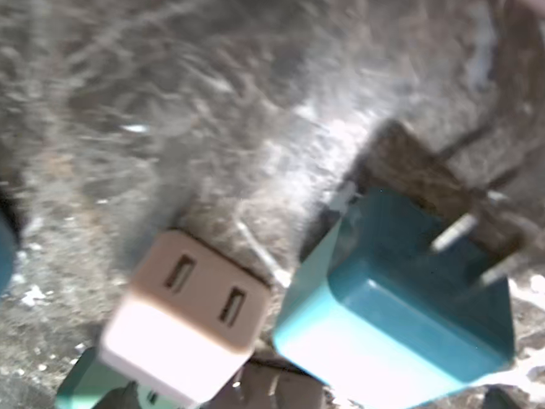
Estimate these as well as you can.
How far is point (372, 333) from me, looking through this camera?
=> About 9.1 cm from the camera.
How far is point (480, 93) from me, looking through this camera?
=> About 7.8 cm from the camera.
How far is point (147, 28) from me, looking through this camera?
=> About 9.4 cm from the camera.
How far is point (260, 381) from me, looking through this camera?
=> About 16.0 cm from the camera.
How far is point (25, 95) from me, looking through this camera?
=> About 12.1 cm from the camera.
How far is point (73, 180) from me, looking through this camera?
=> About 13.8 cm from the camera.
